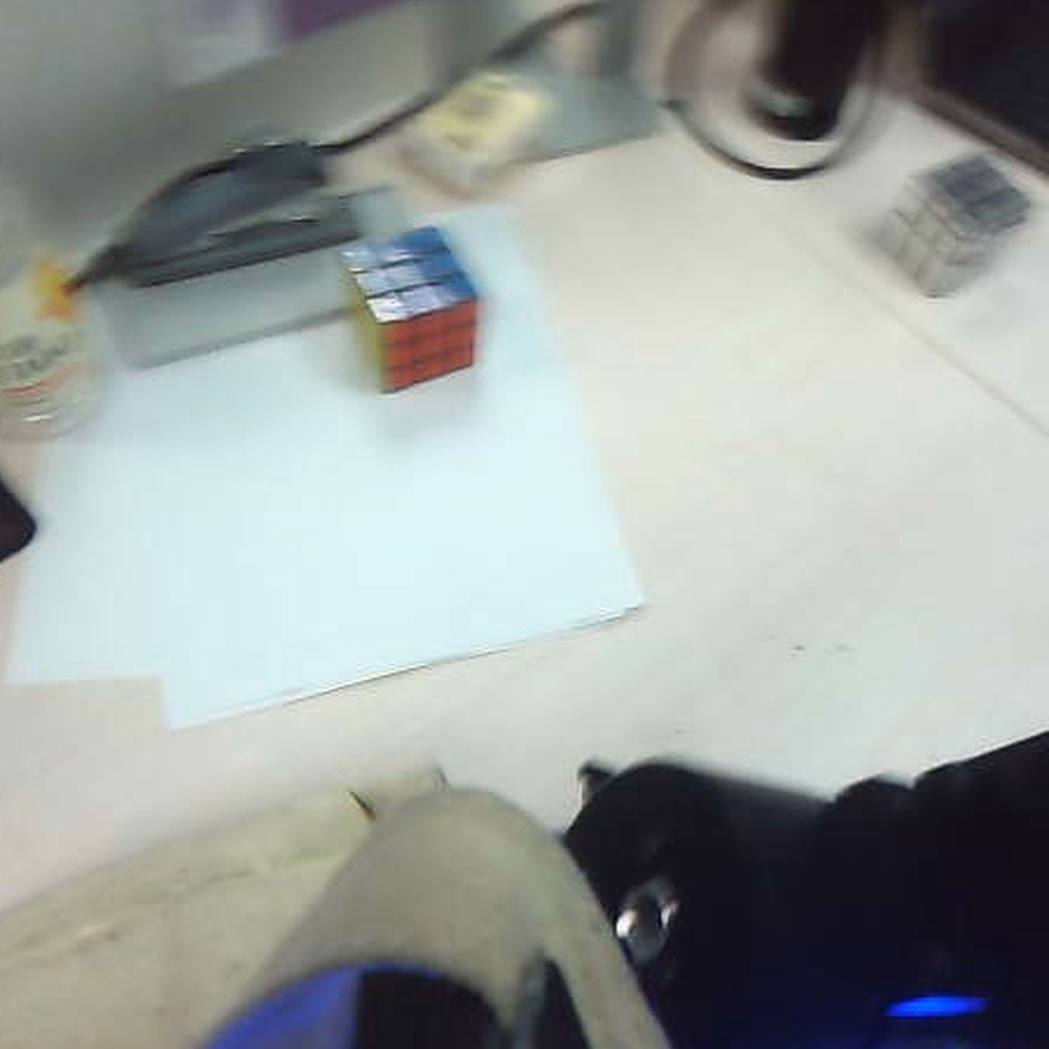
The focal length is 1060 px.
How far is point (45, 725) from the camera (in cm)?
49.1
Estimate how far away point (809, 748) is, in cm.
53.7
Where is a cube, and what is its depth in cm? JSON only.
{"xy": [417, 302], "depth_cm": 57.1}
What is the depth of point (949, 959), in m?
0.216
